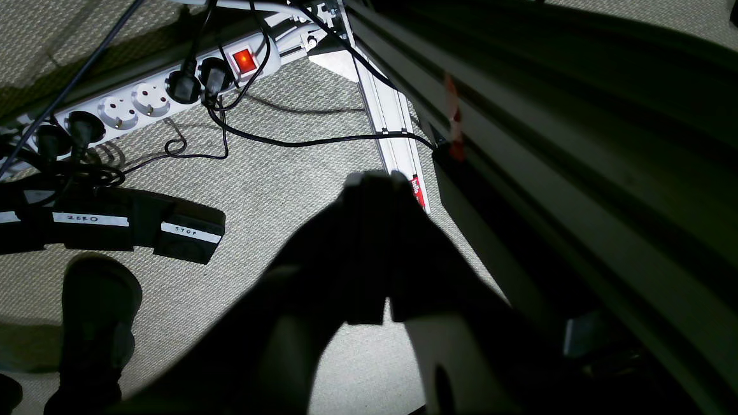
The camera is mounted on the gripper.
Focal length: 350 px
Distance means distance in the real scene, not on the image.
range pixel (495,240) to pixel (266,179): 55 cm.
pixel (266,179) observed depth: 64 cm.
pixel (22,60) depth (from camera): 45 cm.
